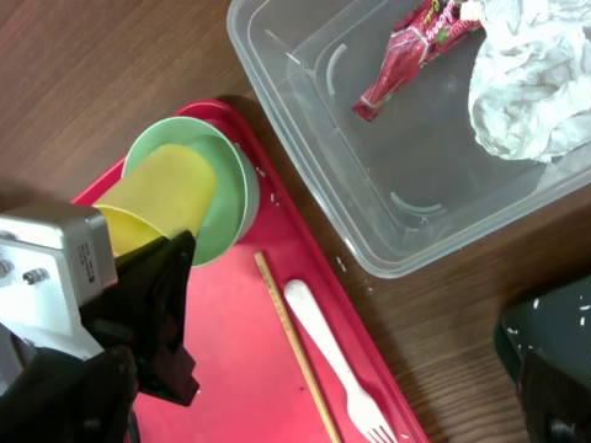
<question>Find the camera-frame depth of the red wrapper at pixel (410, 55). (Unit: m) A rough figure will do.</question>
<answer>Approx. 0.27 m.</answer>
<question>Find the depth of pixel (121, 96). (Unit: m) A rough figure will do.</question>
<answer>Approx. 0.40 m.</answer>
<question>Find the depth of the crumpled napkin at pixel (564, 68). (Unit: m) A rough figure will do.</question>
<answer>Approx. 0.24 m.</answer>
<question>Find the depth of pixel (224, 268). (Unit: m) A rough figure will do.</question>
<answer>Approx. 0.37 m.</answer>
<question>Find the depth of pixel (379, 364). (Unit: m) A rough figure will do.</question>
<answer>Approx. 0.32 m.</answer>
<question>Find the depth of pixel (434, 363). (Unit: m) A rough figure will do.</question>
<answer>Approx. 0.31 m.</answer>
